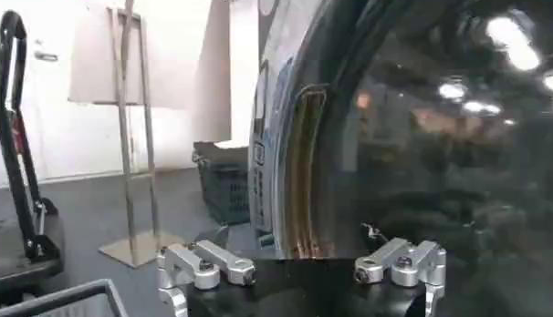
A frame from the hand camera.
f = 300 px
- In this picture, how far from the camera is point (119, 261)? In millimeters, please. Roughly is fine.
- 1320 mm
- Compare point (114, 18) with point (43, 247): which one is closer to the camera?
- Point (43, 247)
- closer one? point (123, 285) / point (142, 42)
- Point (123, 285)
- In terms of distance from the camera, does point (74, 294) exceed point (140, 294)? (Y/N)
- N
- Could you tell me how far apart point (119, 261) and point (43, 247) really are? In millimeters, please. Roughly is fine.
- 469 mm
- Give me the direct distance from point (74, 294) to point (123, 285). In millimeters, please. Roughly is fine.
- 489 mm
